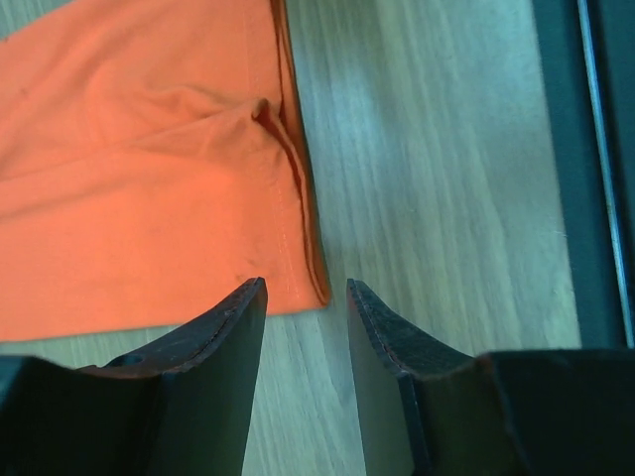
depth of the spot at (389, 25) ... 7 in.
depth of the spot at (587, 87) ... 6 in.
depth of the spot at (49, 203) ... 10 in.
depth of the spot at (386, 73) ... 7 in.
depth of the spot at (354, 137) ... 7 in.
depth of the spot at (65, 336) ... 10 in.
